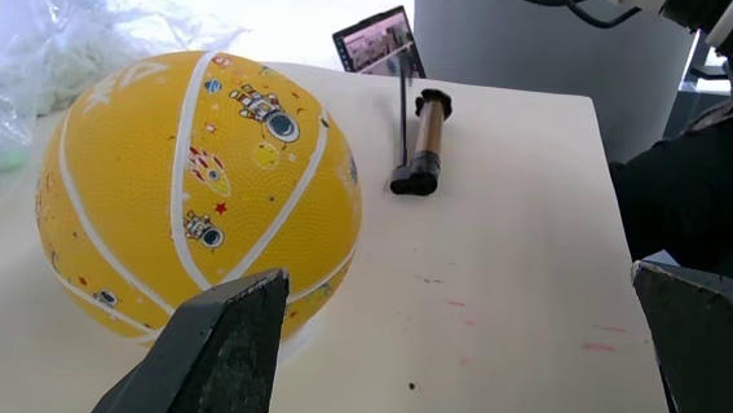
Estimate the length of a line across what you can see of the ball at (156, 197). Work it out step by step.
True size ≈ 16.3 cm
Opposite edges: (36, 201), (359, 191)
Size in the image = √((359 − 36)² + (201 − 191)²) = 323 px
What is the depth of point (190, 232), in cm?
22.5
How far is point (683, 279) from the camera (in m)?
0.087
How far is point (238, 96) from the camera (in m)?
0.246
